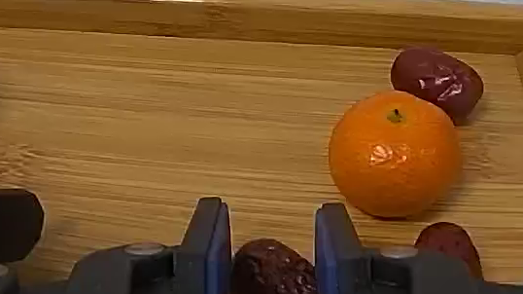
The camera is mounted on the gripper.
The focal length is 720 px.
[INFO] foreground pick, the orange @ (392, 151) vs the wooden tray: orange
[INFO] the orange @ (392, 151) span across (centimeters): 3.7
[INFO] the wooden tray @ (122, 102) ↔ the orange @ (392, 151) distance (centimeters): 10.0
